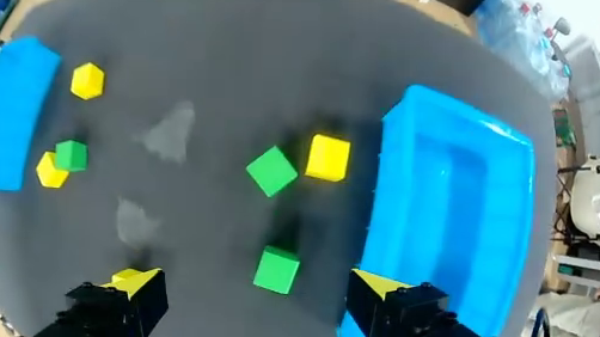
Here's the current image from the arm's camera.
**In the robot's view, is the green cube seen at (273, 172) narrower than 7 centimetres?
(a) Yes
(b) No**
(a) Yes

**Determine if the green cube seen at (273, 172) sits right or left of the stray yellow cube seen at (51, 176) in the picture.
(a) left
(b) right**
(b) right

